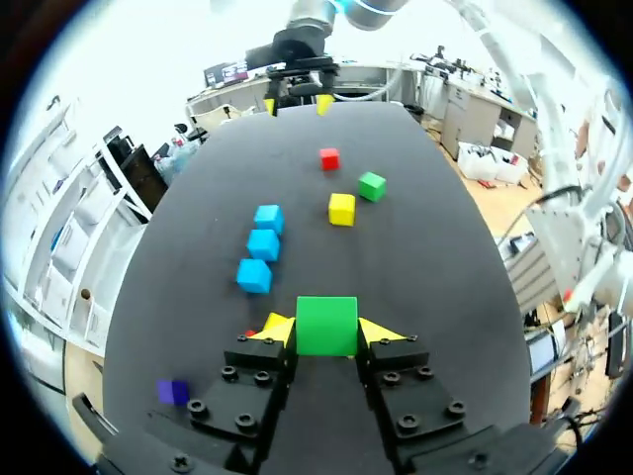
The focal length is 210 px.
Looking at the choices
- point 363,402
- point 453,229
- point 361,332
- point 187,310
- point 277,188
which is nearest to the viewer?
point 361,332

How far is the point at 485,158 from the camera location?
1.33 meters

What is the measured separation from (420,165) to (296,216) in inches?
10.53

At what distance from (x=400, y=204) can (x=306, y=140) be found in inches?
11.38

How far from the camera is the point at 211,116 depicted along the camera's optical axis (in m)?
1.35

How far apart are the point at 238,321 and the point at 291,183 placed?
0.25 m

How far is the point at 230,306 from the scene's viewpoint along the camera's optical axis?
23.2 cm

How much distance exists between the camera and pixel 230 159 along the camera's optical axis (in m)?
0.45

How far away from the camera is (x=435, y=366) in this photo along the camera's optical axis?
0.17 m

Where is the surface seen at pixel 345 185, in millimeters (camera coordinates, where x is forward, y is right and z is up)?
(344, 33, 96)

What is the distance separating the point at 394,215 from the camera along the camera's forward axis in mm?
297

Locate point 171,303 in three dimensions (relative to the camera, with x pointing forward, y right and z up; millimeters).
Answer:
(236, -227, -90)

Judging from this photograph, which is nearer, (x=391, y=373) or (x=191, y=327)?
(x=391, y=373)

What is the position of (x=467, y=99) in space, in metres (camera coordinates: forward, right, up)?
(1.138, 1.192, 1.205)

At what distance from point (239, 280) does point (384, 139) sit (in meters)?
0.43

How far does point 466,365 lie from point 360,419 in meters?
0.13

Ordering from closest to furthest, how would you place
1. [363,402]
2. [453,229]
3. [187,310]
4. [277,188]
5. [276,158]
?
[363,402], [187,310], [453,229], [277,188], [276,158]

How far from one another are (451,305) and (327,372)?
0.16 meters

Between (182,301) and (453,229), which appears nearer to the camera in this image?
(182,301)

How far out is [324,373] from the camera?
18.1cm

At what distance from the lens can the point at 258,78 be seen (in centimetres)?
171.0

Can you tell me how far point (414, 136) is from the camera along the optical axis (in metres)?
0.45

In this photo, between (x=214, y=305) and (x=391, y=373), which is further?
(x=214, y=305)
